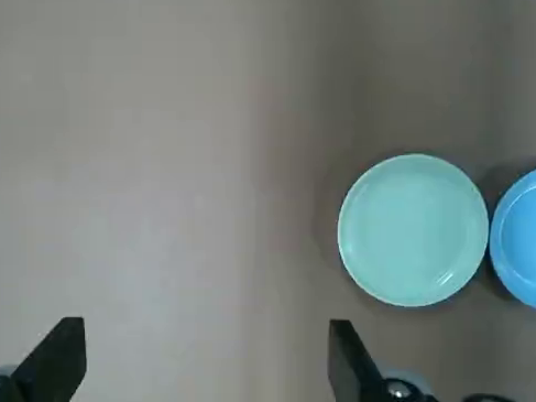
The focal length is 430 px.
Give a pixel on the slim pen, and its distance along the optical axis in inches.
I don't see any slim pen in this image.
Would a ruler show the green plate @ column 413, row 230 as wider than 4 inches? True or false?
true
